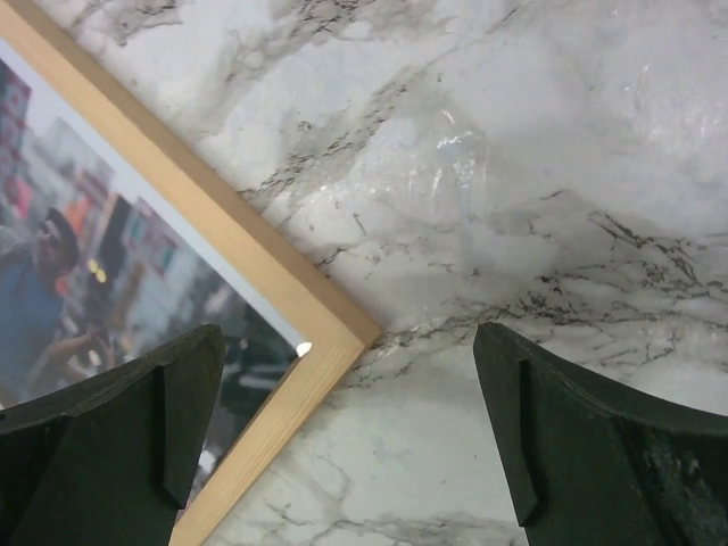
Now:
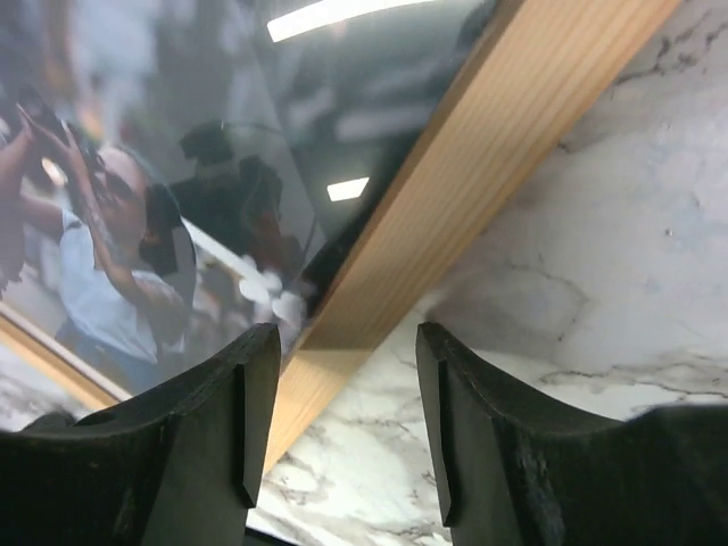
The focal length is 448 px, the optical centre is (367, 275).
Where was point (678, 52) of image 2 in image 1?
[365, 382]
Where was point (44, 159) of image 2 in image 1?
[91, 351]
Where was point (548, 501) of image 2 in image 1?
on the gripper
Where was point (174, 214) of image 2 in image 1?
hidden
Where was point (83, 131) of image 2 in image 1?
[120, 345]
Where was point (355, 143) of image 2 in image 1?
[246, 388]
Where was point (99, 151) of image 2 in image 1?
[125, 356]
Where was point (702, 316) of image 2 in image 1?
[394, 496]
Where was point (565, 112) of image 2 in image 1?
[312, 402]
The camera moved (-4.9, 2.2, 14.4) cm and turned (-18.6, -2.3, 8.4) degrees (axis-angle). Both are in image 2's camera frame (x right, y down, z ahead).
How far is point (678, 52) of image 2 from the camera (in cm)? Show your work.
Match in image 1: (365, 382)
Lens distortion: small
Corrected for the turn = (365, 382) rotated by (18.6, 2.3, -8.4) degrees = (388, 233)
Disparity in x = 388 − 678 = -290 px
Pixels from centre = 388 − 367 = 21 px
Depth = (focal length × move right − pixels from centre × move ahead) ÷ disparity = (448 × (-4.9) − 21 × 14.4) ÷ (-290) = (-2195.2 − 302.4) ÷ (-290) = -2497.6 ÷ (-290) = 8.6 cm
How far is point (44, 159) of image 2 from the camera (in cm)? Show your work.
Match in image 1: (91, 351)
Lens distortion: small
Corrected for the turn = (91, 351) rotated by (18.6, 2.3, -8.4) degrees = (122, 242)
Disparity in y = 242 − 159 = 83 px
Pixels from centre = 242 − 275 = -33 px
Depth = (focal length × move down − pixels from centre × move ahead) ÷ disparity = (448 × 2.2 − (-33) × 14.4) ÷ 83 = (985.6 − (-475.2)) ÷ 83 = 1460.8 ÷ 83 = 17.6 cm
